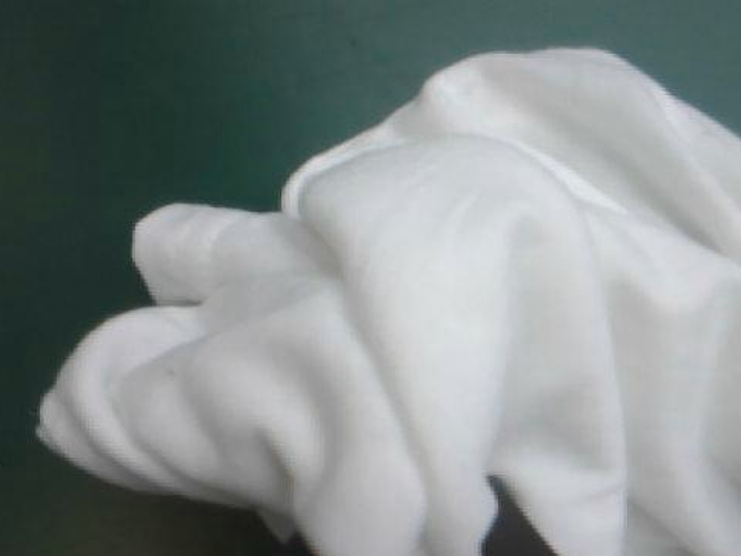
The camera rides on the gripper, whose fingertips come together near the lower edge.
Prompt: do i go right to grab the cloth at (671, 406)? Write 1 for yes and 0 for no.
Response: 1

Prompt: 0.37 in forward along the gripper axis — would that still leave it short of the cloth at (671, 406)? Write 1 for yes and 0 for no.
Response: 1

